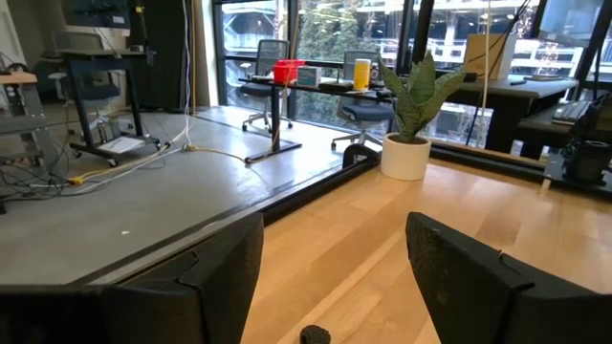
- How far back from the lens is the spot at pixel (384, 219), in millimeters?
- About 490 mm from the camera.
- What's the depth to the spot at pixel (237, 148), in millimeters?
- The camera is 3110 mm from the spot at pixel (237, 148).
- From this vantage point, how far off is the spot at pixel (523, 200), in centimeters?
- Estimated at 57.1 cm.
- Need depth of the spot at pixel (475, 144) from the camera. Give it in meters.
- 0.904 m from the camera.
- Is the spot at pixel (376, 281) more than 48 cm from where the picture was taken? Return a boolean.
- false
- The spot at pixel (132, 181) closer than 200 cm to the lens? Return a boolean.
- false
